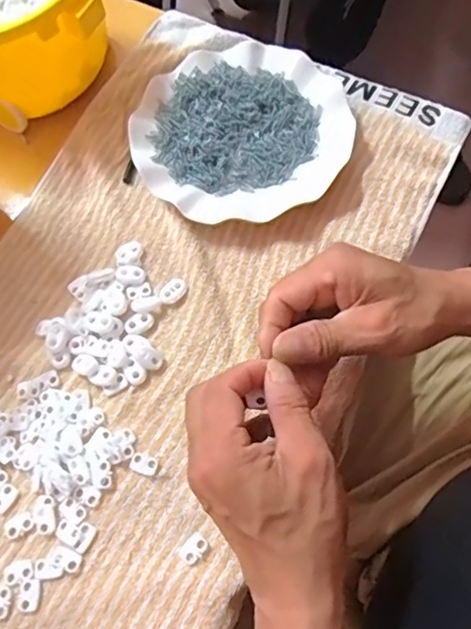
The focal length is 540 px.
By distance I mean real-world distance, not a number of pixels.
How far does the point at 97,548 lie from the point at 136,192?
0.920 feet

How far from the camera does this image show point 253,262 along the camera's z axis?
426 millimetres

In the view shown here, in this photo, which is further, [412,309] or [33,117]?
[33,117]

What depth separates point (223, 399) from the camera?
28.6 cm

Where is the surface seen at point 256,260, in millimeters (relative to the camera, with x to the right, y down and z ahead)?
(17, -42, 427)

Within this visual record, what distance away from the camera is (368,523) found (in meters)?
0.39

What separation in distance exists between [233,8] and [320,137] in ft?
3.27

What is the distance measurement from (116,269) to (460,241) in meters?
1.09

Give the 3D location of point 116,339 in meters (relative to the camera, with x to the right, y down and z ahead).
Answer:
(-0.089, 0.019, 0.401)

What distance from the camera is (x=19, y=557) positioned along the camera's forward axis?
0.35 m

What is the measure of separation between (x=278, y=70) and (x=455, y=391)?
318 mm

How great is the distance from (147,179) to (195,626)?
325 millimetres

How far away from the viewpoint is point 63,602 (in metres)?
0.34

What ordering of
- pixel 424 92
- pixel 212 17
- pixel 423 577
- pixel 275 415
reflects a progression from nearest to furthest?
pixel 275 415
pixel 423 577
pixel 212 17
pixel 424 92

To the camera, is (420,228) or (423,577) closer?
(423,577)

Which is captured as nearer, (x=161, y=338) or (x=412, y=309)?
(x=412, y=309)

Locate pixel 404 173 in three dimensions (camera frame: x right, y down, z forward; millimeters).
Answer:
(140, -117, 448)

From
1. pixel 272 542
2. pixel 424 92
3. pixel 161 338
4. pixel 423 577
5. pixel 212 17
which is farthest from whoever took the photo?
pixel 424 92

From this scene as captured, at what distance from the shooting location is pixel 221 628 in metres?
0.33

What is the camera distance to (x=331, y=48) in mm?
1147

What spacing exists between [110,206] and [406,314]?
0.27 meters

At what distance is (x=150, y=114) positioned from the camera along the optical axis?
0.47 m

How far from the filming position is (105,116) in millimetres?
498
